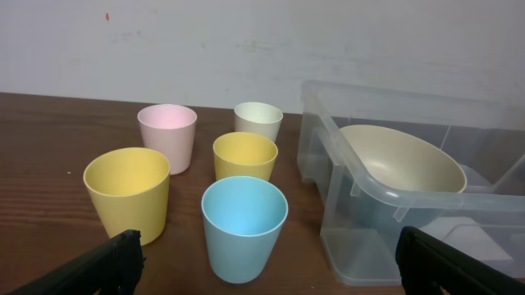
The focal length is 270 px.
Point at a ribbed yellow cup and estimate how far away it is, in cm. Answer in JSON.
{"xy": [126, 175], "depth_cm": 29.2}
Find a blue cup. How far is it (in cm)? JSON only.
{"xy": [244, 204], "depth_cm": 27.6}
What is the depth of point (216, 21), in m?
0.511
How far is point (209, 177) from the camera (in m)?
0.392
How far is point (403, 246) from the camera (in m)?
0.091
